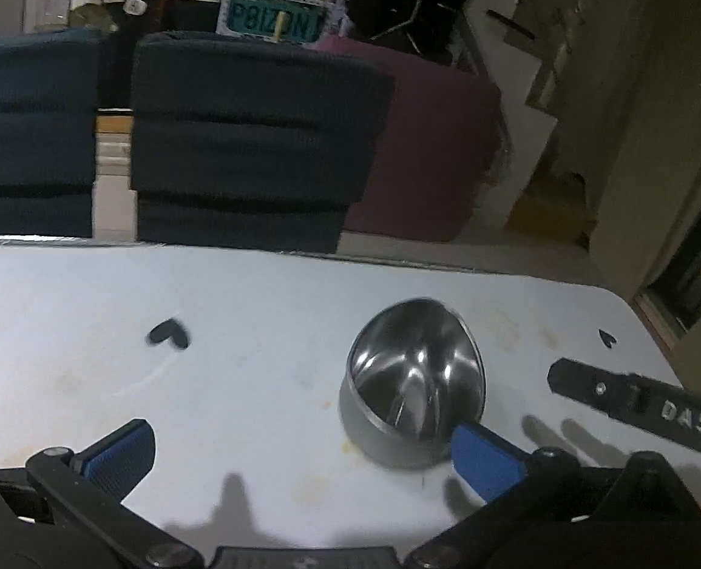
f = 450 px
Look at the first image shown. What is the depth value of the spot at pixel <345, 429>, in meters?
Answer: 0.26 m
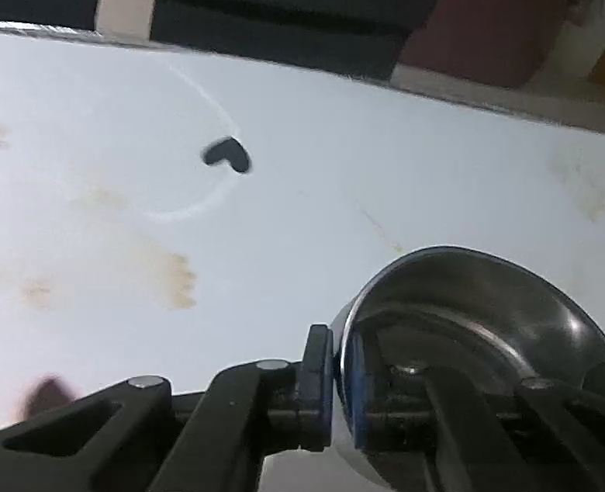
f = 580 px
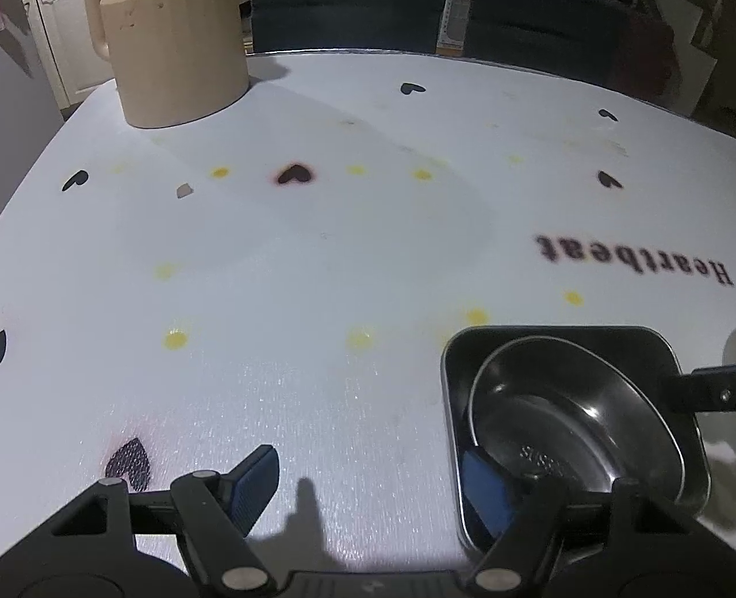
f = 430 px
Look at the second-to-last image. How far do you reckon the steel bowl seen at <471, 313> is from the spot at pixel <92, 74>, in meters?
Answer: 0.26 m
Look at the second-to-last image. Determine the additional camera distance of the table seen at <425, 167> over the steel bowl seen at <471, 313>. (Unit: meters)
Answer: 0.16 m
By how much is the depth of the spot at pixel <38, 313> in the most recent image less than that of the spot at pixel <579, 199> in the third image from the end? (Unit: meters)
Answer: 2.24 m
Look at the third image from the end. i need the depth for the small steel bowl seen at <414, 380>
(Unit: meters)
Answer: 0.28 m
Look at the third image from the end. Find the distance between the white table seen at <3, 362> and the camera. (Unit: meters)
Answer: 0.21 m
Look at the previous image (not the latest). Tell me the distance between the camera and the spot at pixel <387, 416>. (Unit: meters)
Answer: 0.10 m
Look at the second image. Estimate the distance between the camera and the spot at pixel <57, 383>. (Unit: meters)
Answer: 0.22 m
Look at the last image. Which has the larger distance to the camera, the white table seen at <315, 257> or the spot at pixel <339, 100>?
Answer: The spot at pixel <339, 100>
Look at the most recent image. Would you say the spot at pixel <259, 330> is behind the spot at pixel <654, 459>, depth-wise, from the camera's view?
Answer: Yep
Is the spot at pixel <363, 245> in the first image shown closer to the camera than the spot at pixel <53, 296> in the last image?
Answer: Nope
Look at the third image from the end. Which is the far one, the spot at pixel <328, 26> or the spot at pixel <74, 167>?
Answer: The spot at pixel <328, 26>
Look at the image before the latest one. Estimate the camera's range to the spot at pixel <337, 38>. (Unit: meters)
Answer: 0.75 m
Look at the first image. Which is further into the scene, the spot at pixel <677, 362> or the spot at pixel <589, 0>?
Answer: The spot at pixel <677, 362>
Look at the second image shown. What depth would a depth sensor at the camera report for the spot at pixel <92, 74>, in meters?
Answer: 0.33 m
